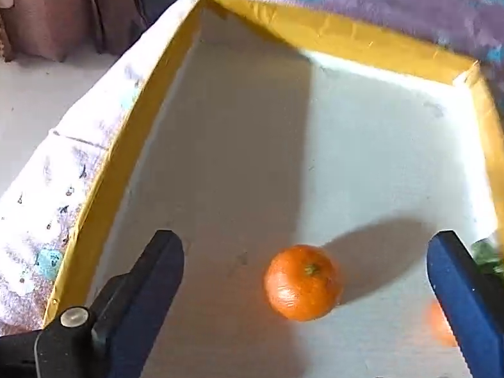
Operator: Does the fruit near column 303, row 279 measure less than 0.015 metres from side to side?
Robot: no
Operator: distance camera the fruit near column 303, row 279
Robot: approx. 17.2 centimetres
